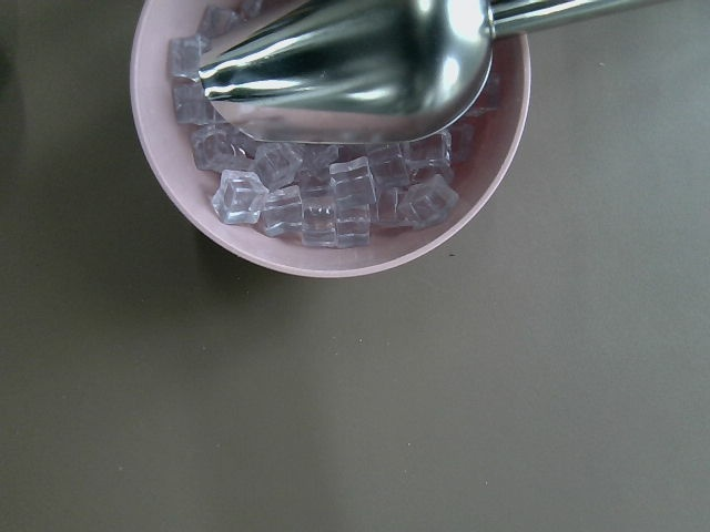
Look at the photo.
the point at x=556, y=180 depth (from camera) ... 35.0 cm.
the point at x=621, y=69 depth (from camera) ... 34.9 cm.
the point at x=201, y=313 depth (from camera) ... 35.5 cm.
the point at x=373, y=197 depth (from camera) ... 29.5 cm.
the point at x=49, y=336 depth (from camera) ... 35.7 cm.
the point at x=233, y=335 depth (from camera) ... 35.5 cm.
